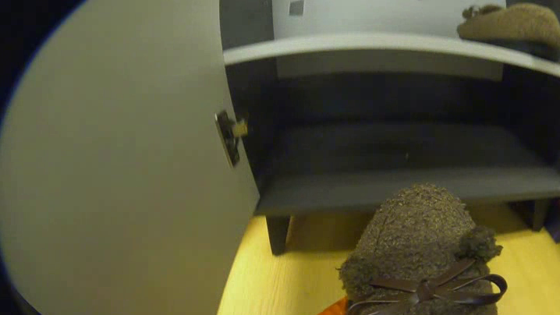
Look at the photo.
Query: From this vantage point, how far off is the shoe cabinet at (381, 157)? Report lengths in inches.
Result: 11 in
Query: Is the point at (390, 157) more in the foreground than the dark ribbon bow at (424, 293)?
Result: no
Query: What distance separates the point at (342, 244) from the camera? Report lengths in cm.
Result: 31 cm
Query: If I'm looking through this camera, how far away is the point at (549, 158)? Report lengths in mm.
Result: 200 mm
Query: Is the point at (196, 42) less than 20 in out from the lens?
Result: yes
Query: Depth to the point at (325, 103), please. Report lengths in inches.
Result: 18 in
